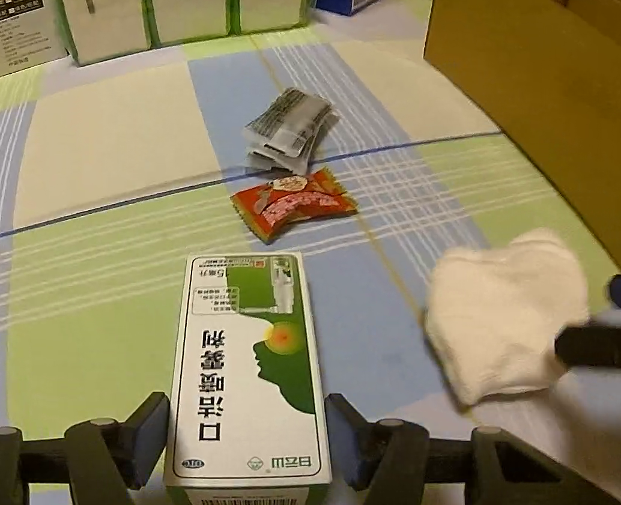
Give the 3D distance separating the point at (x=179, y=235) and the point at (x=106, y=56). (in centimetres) 26 cm
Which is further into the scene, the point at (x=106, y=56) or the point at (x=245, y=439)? the point at (x=106, y=56)
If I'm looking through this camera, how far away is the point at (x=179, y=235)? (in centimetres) 25 cm
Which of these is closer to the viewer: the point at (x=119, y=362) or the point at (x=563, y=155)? the point at (x=119, y=362)
